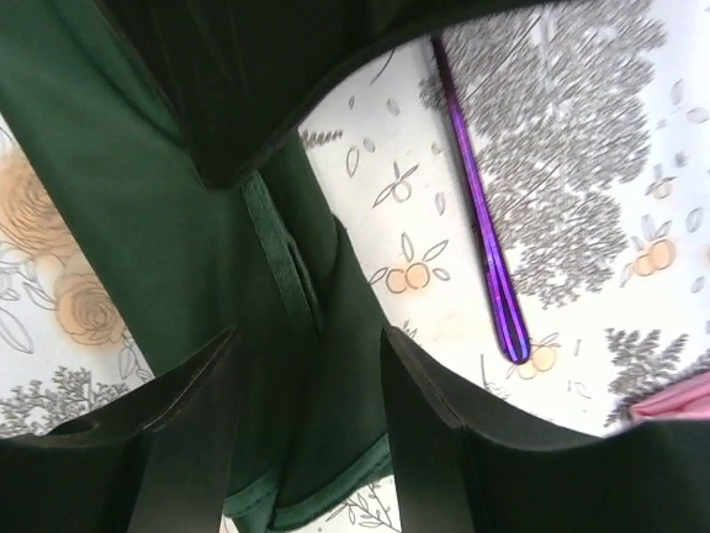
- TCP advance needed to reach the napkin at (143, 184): 45 millimetres.
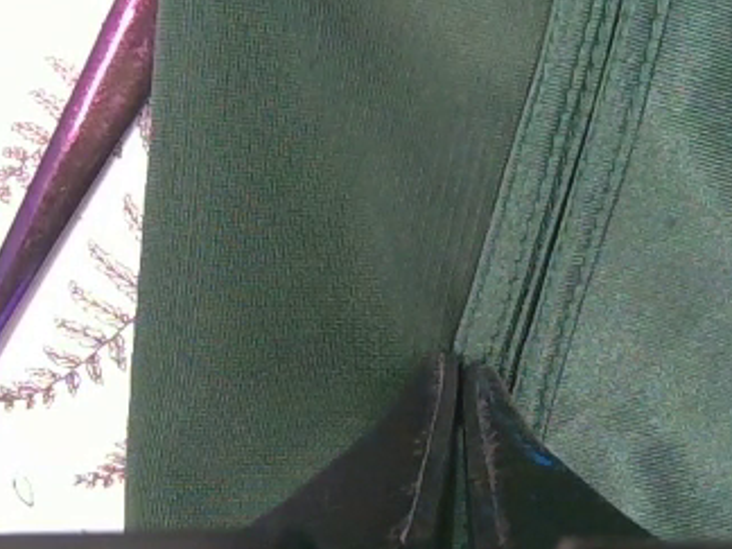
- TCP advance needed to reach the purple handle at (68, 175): 21 millimetres.
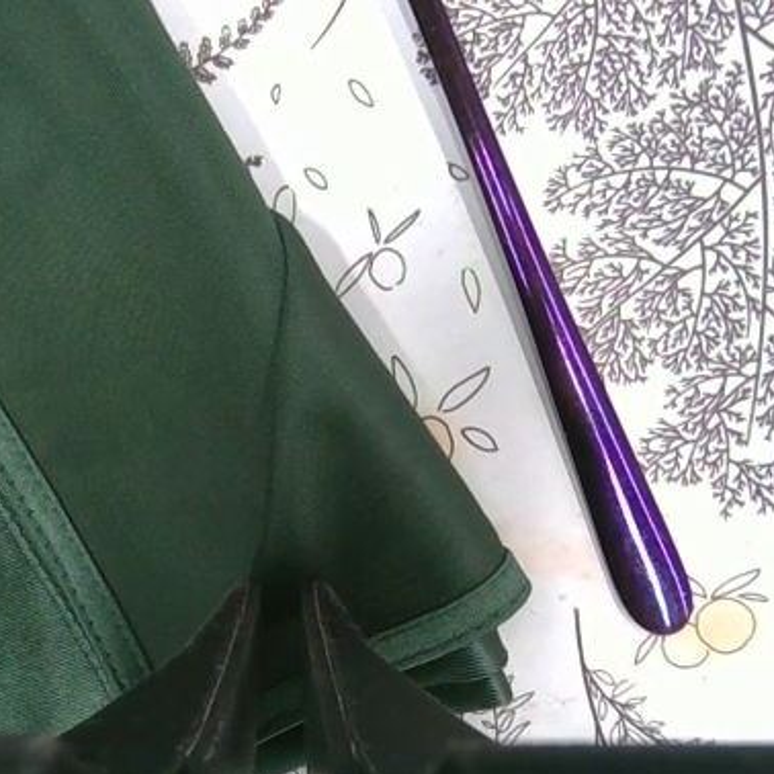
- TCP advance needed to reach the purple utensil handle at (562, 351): 25 millimetres.
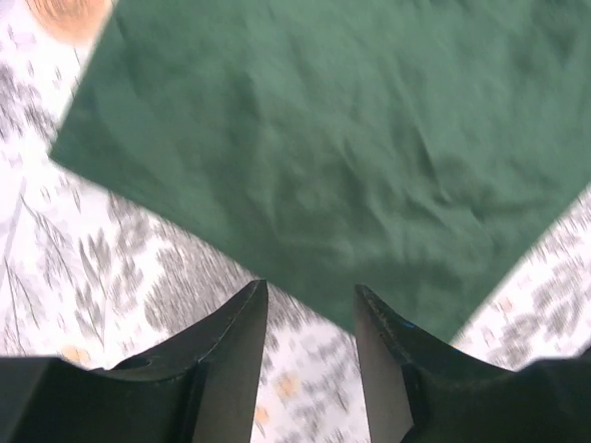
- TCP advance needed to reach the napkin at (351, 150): 81 millimetres.
